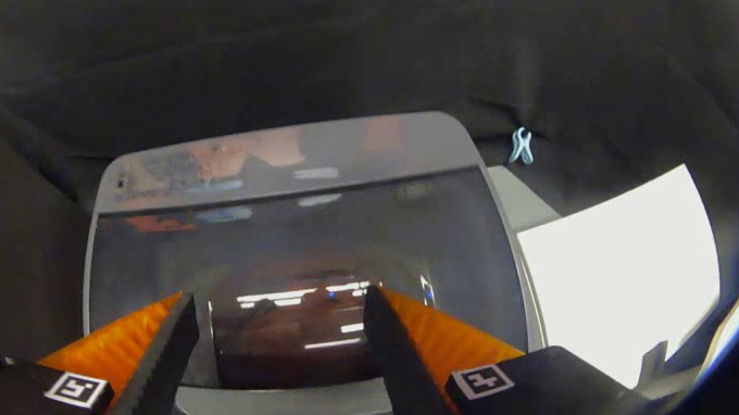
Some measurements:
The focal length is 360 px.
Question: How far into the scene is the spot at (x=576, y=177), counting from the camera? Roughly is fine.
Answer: 1096 mm

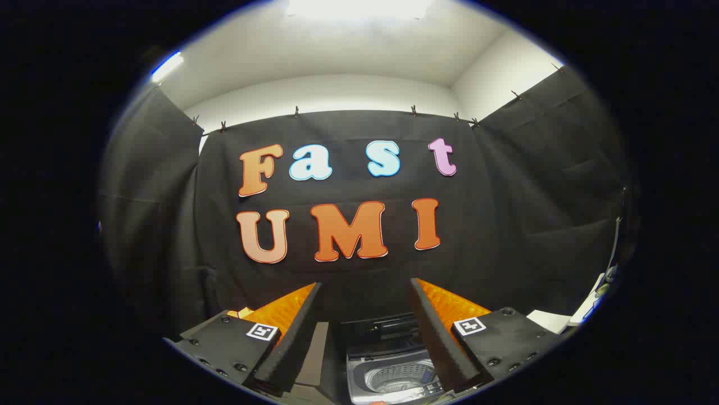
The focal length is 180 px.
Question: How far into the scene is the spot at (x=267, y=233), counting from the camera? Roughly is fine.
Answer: 877 mm

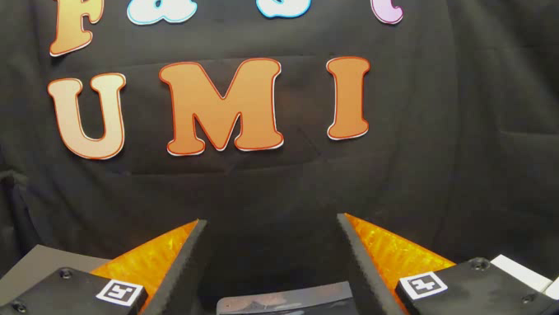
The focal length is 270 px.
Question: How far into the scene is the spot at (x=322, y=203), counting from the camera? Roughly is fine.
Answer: 931 mm

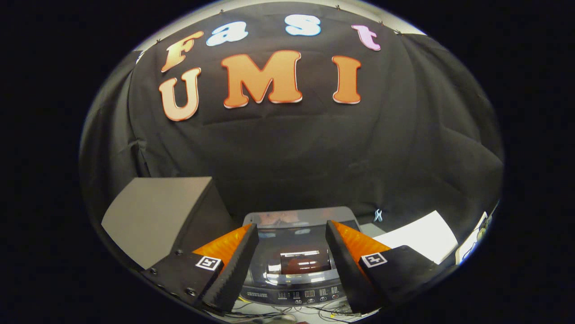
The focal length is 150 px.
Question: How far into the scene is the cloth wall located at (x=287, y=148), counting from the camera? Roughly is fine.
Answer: 719 mm

